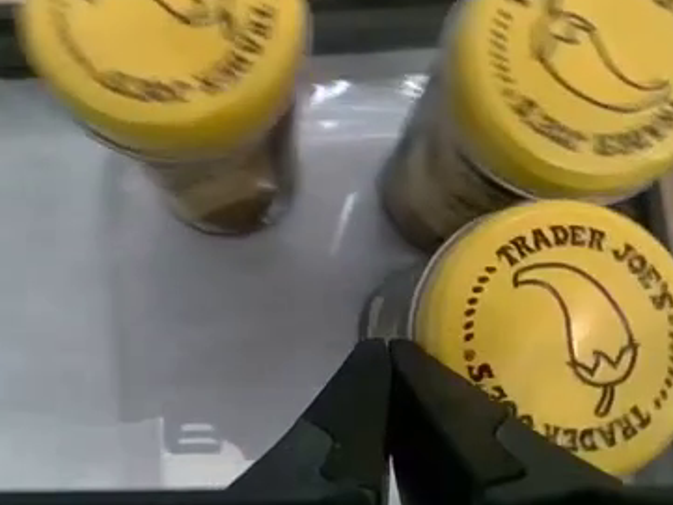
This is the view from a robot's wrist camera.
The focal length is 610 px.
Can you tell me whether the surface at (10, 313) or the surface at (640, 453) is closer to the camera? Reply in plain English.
The surface at (640, 453), it seems.
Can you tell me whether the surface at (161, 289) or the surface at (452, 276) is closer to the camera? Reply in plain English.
The surface at (452, 276), it seems.
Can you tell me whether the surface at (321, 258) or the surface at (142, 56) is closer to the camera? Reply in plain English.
The surface at (142, 56), it seems.
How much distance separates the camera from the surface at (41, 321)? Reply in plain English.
Roughly 21.1 centimeters from the viewpoint.
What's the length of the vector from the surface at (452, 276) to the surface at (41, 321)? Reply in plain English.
Somewhere around 16.4 centimeters.
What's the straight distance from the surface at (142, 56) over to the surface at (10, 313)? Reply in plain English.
Close to 14.1 centimeters.
